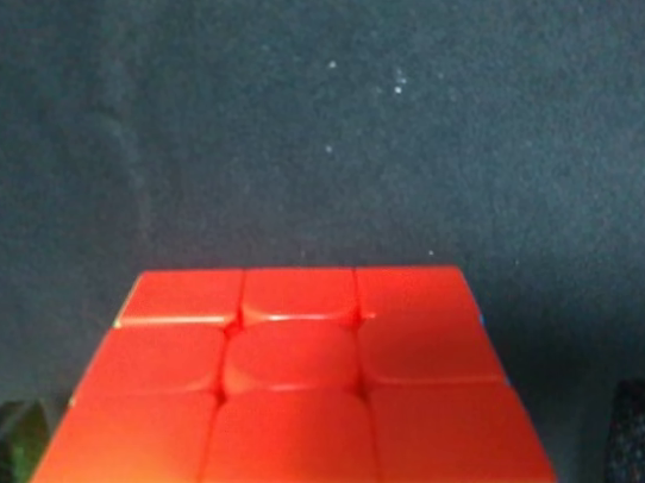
From this vantage point, how far off is pixel (182, 402) in millimetres? Around 90 millimetres.
What depth would a depth sensor at the camera report for the cube at (295, 397) in millimetres? Around 91 millimetres.
How much more remote from the camera is pixel (1, 200) than pixel (281, 394) in millimetres? Around 27 millimetres.
Find the depth of pixel (264, 450). Give it in millimetres. Around 81 millimetres.
Camera-to-pixel (99, 77) range in millimetres? Around 112 millimetres.
